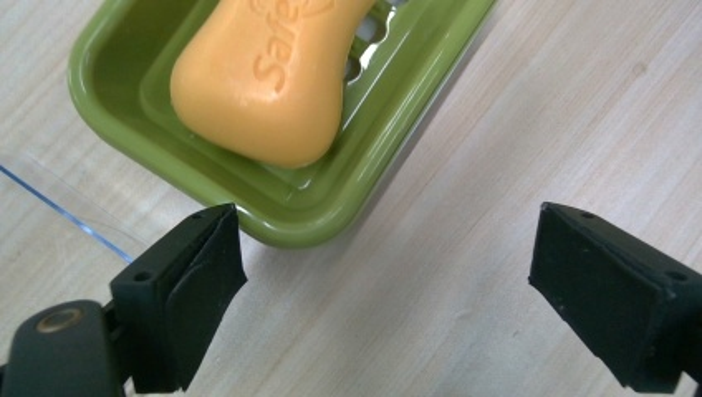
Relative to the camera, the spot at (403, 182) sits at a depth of 141 mm.
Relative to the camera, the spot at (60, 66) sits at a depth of 132 mm.
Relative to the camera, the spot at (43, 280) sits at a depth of 130 mm.
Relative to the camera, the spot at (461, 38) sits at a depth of 108 mm.
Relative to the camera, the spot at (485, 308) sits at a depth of 143 mm.
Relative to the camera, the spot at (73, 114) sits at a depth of 132 mm.
